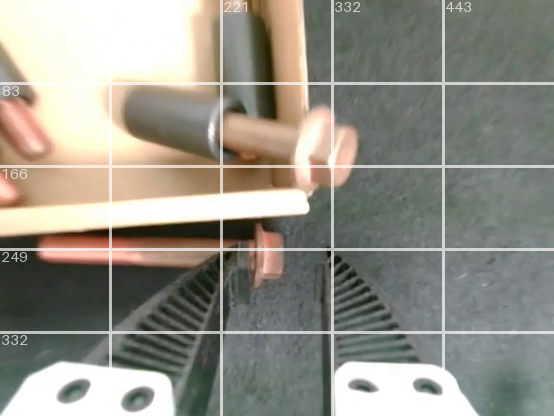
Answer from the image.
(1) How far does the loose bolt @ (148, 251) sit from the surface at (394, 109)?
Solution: 103 mm
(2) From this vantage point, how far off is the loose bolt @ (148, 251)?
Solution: 123 mm
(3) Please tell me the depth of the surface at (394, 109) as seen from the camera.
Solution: 150 mm
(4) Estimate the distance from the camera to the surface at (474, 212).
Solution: 153 mm
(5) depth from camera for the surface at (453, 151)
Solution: 153 mm
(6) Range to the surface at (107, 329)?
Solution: 127 mm
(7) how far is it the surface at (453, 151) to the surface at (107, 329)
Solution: 140 mm
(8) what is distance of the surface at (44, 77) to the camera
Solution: 127 mm
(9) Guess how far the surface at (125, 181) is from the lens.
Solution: 130 mm
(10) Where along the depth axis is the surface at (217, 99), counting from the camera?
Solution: 114 mm
